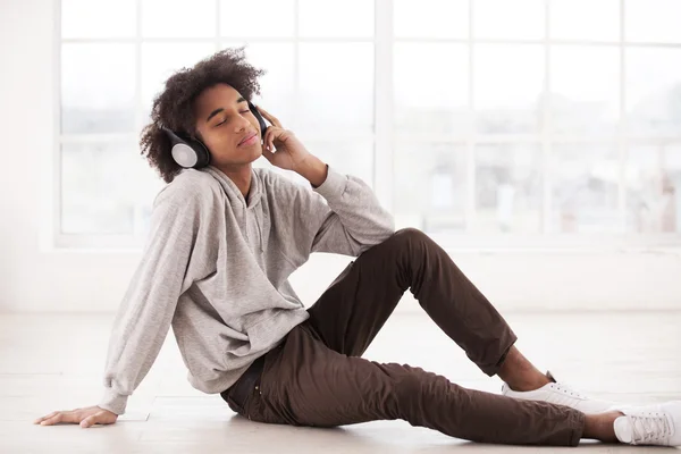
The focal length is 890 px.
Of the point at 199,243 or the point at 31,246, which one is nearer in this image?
the point at 199,243

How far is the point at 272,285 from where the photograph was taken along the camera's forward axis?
221 cm

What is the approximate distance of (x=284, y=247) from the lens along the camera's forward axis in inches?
89.7

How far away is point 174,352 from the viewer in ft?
11.2

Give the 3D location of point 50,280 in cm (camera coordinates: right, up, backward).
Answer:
(-149, -28, -456)

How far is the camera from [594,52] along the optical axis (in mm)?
4906

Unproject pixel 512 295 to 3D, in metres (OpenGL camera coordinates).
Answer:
(0.90, -0.36, -4.64)

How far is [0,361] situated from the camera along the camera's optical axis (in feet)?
10.3

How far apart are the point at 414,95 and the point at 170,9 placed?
4.61 feet

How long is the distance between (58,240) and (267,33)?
1565 millimetres

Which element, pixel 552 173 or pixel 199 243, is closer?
pixel 199 243

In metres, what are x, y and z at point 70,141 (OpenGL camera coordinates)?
(-1.43, 0.45, -4.71)

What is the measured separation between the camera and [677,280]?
4684mm

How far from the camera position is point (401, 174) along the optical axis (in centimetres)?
499

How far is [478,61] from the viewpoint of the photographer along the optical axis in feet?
15.9

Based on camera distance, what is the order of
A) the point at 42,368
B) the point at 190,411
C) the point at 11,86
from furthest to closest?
the point at 11,86
the point at 42,368
the point at 190,411

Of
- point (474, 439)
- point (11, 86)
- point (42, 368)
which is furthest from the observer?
point (11, 86)

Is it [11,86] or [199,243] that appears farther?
[11,86]

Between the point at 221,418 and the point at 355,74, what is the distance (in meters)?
2.92

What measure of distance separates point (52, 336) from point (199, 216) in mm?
1989

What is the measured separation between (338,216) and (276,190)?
0.57 ft

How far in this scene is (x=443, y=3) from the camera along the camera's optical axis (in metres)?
4.85

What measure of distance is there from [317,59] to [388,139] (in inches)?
23.0
